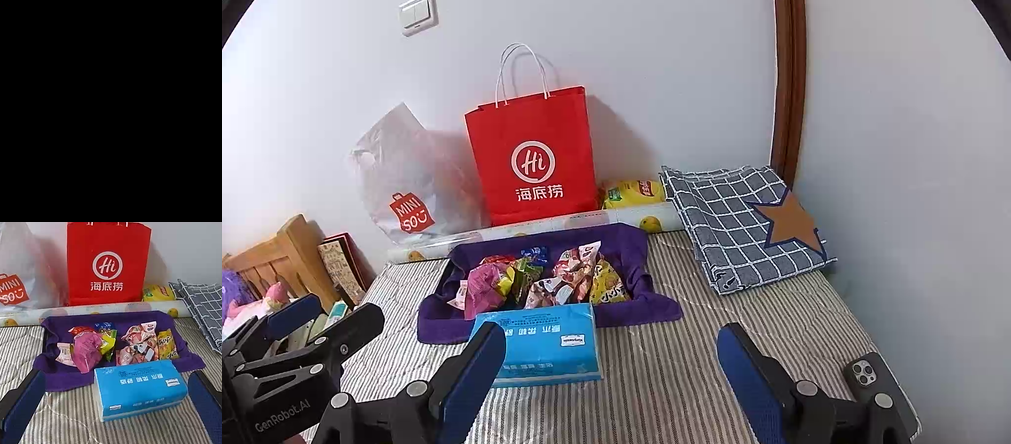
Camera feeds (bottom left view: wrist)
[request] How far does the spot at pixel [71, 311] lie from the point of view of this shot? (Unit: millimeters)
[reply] Approximately 512mm
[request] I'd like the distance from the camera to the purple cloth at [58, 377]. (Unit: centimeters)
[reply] Approximately 34.4cm
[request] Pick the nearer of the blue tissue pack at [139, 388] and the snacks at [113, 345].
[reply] The blue tissue pack
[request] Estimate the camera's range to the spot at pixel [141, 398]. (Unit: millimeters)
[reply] Approximately 292mm
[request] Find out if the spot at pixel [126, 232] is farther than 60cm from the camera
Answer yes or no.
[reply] No
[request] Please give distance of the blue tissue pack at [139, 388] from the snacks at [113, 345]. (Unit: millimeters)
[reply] Approximately 121mm
